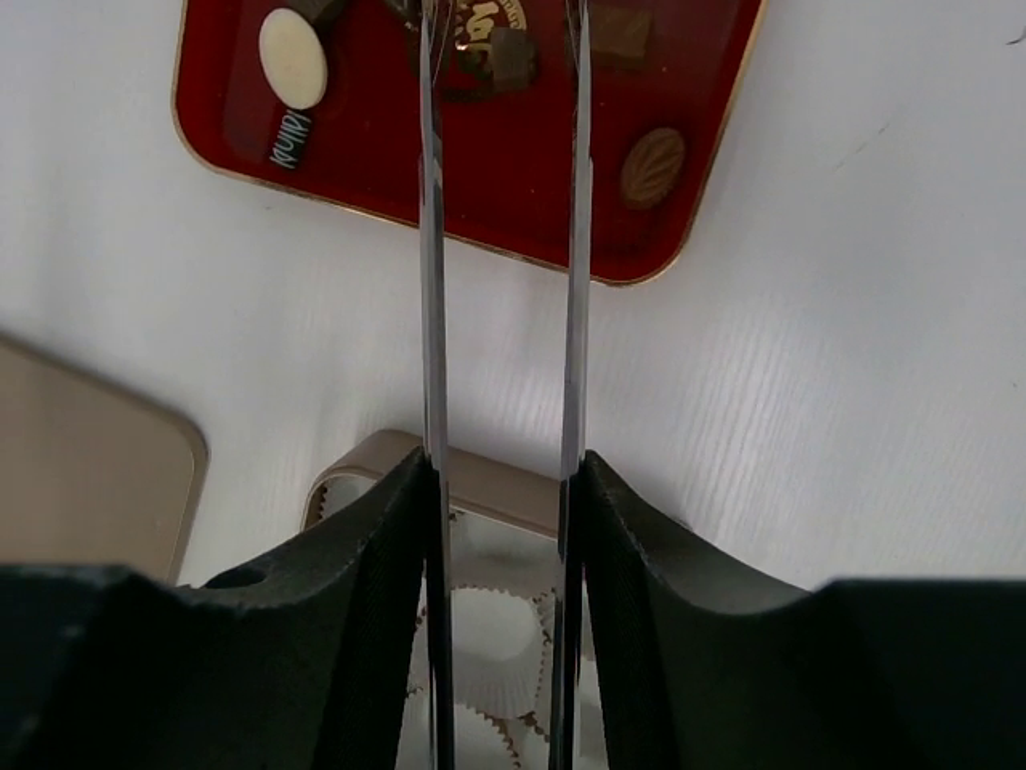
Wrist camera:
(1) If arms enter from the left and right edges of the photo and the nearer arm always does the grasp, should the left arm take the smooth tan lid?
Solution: yes
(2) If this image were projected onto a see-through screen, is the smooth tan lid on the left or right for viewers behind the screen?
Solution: right
